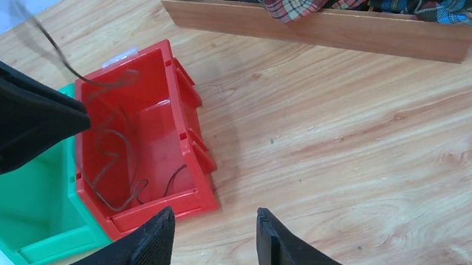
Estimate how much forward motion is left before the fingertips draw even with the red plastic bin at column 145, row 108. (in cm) Roughly 24.8 cm.
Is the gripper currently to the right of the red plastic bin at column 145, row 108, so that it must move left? Yes.
